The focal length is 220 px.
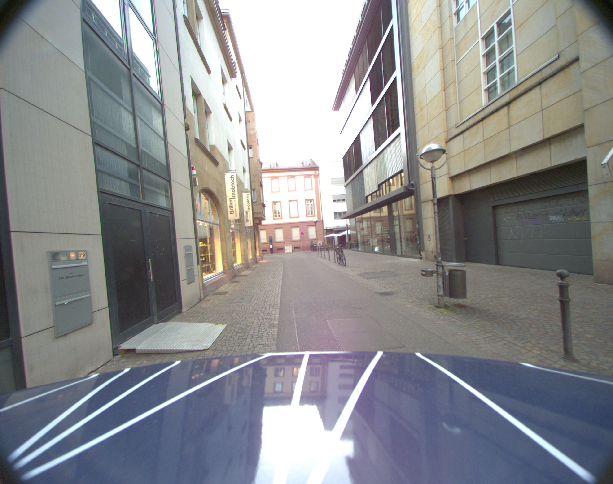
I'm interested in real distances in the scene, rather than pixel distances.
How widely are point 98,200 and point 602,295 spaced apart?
9.90m

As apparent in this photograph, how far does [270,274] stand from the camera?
38.5 ft

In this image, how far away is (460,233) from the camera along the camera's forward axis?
9569 mm

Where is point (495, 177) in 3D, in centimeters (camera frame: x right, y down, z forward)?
(663, -237, 761)

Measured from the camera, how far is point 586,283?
18.4ft

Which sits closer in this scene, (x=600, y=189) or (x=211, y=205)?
(x=600, y=189)

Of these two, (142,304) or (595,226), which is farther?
(595,226)

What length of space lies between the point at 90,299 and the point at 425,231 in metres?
12.5

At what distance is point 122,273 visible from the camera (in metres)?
3.42

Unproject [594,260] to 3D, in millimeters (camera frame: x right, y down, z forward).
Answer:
(6805, 391, 5105)

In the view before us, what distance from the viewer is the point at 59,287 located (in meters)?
2.44

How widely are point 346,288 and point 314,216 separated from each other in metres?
28.6

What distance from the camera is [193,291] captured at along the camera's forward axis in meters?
5.73

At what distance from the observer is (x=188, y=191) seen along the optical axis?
5.97 meters

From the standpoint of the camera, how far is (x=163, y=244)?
462cm

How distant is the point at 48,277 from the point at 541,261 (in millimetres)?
11243

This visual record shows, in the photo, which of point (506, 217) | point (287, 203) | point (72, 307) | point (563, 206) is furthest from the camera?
point (287, 203)

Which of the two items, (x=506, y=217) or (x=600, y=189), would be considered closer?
(x=600, y=189)

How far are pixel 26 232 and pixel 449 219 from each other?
12.4 meters

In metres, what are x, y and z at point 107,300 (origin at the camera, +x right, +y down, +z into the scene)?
(-2.90, 0.81, 3.12)

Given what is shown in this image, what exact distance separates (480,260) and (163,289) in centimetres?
1113

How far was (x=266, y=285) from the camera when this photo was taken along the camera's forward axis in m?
8.76

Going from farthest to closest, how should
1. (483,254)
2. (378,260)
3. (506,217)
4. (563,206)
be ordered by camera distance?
(378,260) → (483,254) → (506,217) → (563,206)
